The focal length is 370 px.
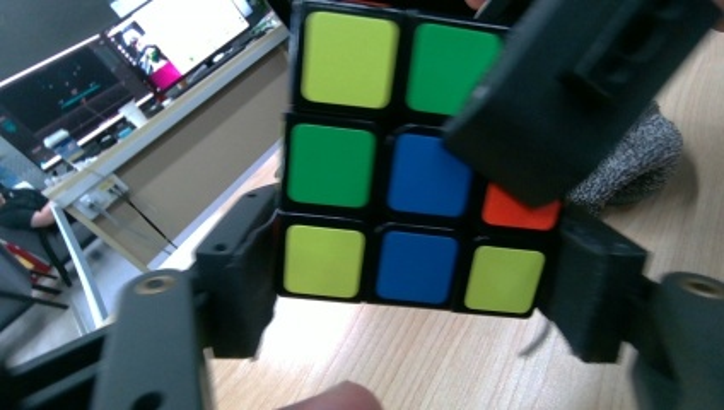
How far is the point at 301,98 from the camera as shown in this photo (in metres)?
0.078

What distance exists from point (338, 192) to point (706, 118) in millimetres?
239

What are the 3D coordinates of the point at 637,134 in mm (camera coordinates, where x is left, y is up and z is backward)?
(-140, 35, -185)

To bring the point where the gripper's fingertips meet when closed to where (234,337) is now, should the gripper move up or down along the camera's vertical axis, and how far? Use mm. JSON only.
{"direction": "down", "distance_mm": 20}

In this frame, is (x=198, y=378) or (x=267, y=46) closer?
(x=198, y=378)

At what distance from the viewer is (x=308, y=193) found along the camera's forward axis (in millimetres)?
82

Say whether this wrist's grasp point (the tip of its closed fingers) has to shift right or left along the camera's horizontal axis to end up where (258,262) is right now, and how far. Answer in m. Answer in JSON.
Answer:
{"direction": "left", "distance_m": 0.032}

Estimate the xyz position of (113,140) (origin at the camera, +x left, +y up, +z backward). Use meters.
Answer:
(1.008, 0.258, -1.501)

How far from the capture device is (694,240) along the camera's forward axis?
0.162m

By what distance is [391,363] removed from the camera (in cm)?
19.4

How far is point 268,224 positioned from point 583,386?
13.9cm

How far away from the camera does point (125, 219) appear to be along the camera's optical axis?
4.500 ft

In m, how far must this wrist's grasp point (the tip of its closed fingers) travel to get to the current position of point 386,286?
0.030

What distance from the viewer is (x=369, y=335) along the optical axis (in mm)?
215

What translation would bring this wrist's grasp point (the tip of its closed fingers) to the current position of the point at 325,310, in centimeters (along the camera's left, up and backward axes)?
(3.4, -6.5, -13.8)

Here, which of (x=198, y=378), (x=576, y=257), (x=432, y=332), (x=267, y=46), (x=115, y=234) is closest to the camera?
(x=198, y=378)

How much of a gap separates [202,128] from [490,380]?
1.640m

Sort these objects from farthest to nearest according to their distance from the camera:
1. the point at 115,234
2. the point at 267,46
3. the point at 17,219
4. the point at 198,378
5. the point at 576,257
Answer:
the point at 17,219 > the point at 267,46 > the point at 115,234 > the point at 576,257 > the point at 198,378

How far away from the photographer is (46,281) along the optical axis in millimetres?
3079

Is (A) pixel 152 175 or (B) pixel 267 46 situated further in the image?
(B) pixel 267 46

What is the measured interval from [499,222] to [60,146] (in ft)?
5.757

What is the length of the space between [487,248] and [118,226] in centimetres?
157.7

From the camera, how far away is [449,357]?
17.9 cm

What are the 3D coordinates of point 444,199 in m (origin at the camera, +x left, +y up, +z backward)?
(-0.018, 0.001, -0.080)

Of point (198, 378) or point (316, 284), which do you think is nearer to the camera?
point (198, 378)

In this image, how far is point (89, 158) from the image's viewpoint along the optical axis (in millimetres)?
1429

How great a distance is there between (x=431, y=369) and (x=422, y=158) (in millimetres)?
139
